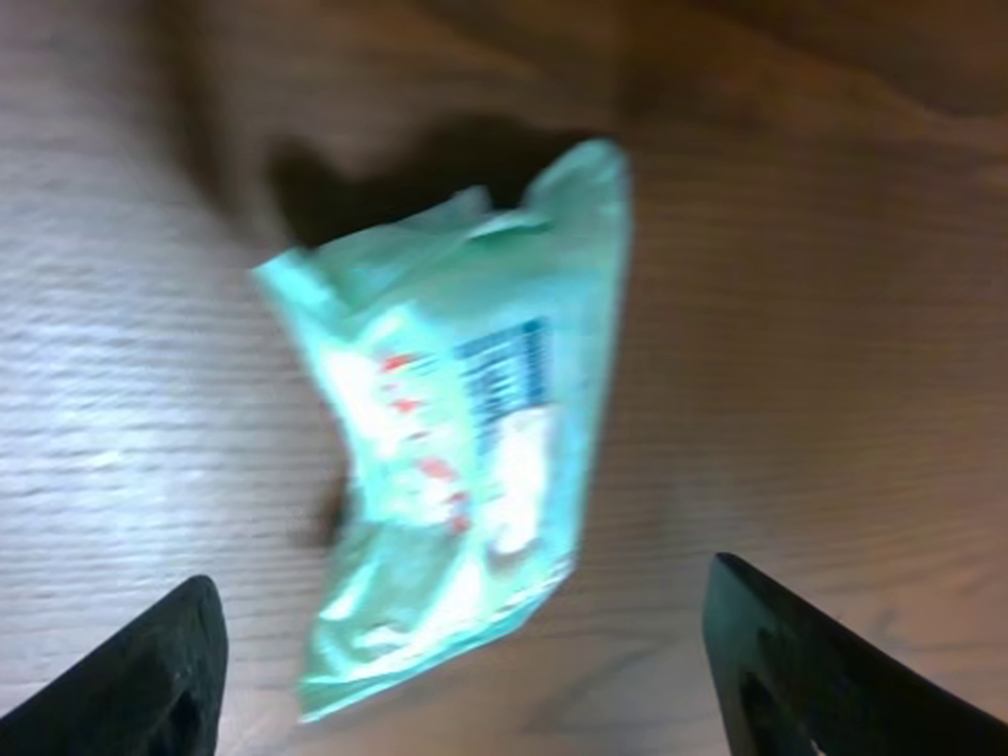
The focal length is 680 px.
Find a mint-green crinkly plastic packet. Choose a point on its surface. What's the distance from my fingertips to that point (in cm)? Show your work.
Where the fingertips would meet: pixel (445, 624), depth: about 9.5 cm
Mint-green crinkly plastic packet: pixel (454, 421), depth: about 12.8 cm
Ahead = object depth - fingertip depth = 12.8 - 9.5 = 3.3 cm
Right of the fingertips: about 0.2 cm
Down from the fingertips: about -2.6 cm
Distance = sqrt(ahead^2 + right^2 + down^2) = sqrt(3.3^2 + 0.2^2 + (-2.6)^2) = 4.2 cm
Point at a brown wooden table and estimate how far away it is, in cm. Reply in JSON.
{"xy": [958, 316], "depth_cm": 22.0}
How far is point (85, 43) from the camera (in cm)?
10.7
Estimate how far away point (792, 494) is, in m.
0.237
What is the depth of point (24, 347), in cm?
12.6
